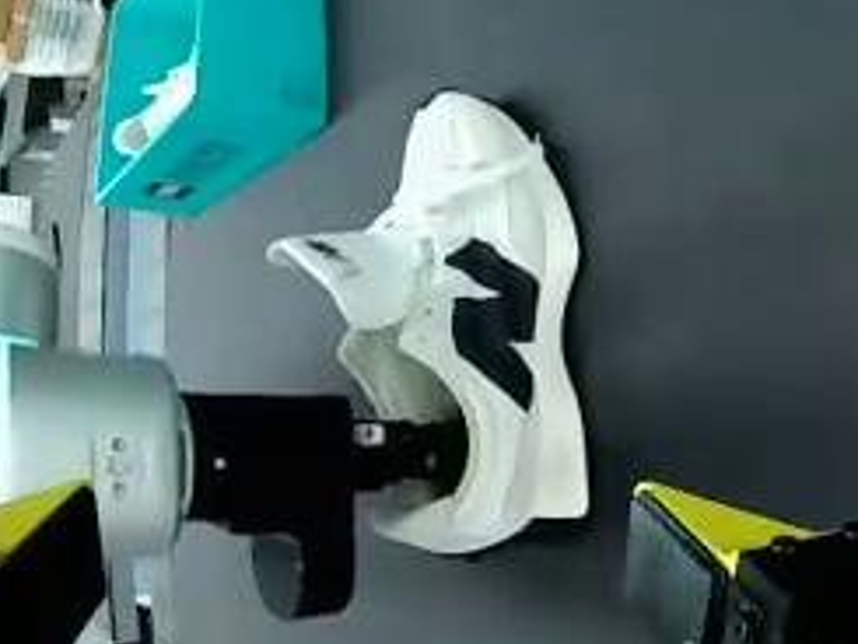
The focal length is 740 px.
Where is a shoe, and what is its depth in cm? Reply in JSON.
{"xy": [453, 285], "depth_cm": 41.1}
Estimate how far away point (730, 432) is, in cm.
33.0
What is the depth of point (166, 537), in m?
0.284
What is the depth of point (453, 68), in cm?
55.0
